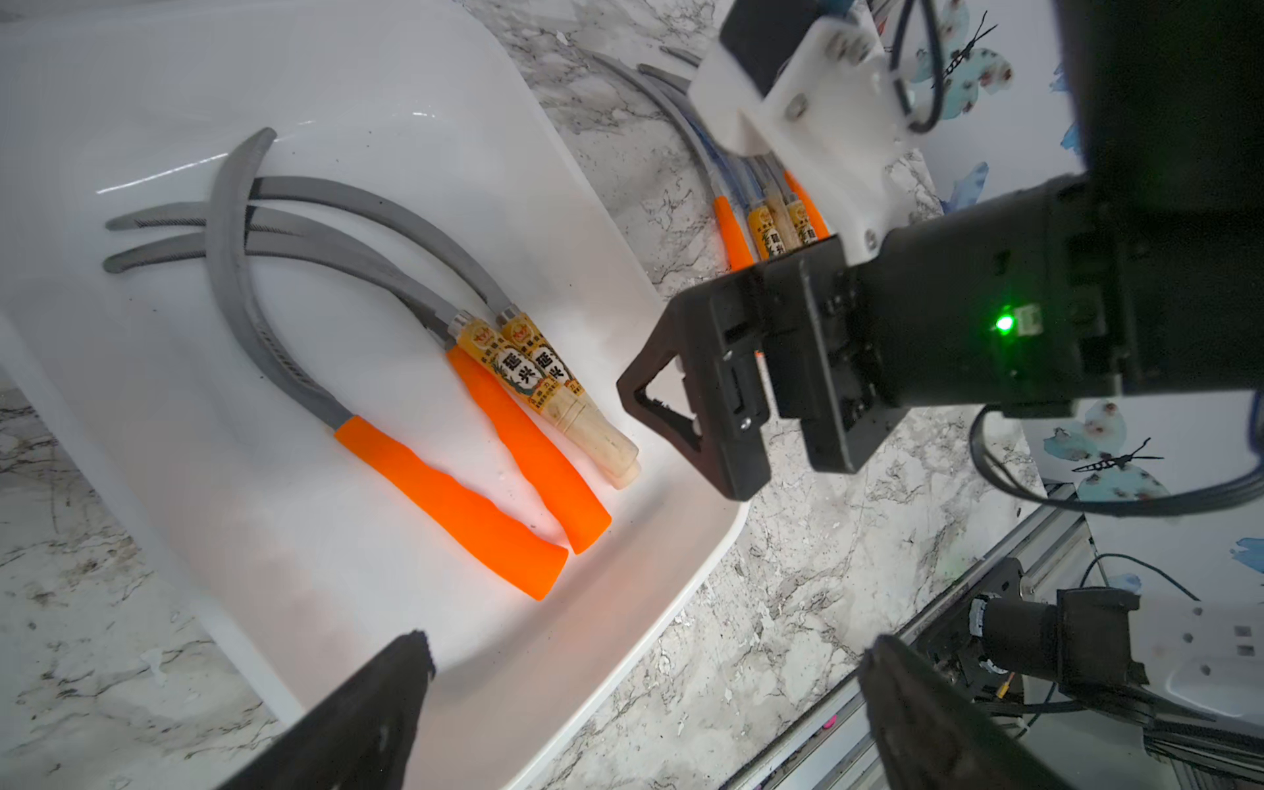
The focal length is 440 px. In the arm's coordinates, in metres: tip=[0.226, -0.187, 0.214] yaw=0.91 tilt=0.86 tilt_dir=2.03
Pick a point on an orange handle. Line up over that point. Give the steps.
Orange handle: at (502, 544)
Going straight down, the gripper lands at: (485, 578)
Offset right in the image ≈ 0.005 m
Offset up in the image ≈ 0.019 m
Image right, in the arm's axes = (cos(yaw), sin(yaw)) = (cos(0.91), sin(0.91)) = (0.614, 0.790)
Image up, in the arm's axes = (-sin(yaw), cos(yaw)) = (-0.790, 0.614)
Move = offset right · image right + offset up · image up = 0.005 · (0.614, 0.790) + 0.019 · (-0.790, 0.614) = (-0.012, 0.016) m
New position = tip + move = (0.226, -0.187) + (-0.012, 0.016) = (0.214, -0.171) m
Length of the move = √((-0.012)² + 0.016²) = 0.02000 m
Lined up to begin with (within 0.02 m)? 0.02000 ≥ 0.02, so no
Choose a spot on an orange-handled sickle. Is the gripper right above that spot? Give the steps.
Orange-handled sickle: at (731, 232)
Going straight down, the gripper lands at: (485, 578)
Offset right in the image ≈ 0.194 m
Offset up in the image ≈ 0.279 m
Image right, in the arm's axes = (cos(yaw), sin(yaw)) = (cos(0.91), sin(0.91)) = (0.614, 0.790)
Image up, in the arm's axes = (-sin(yaw), cos(yaw)) = (-0.790, 0.614)
Move = offset right · image right + offset up · image up = 0.194 · (0.614, 0.790) + 0.279 · (-0.790, 0.614) = (-0.101, 0.325) m
New position = tip + move = (0.226, -0.187) + (-0.101, 0.325) = (0.125, 0.138) m
Length of the move = √((-0.101)² + 0.325²) = 0.340 m
Lined up (within 0.02 m)? 0.340 ≥ 0.02, so no
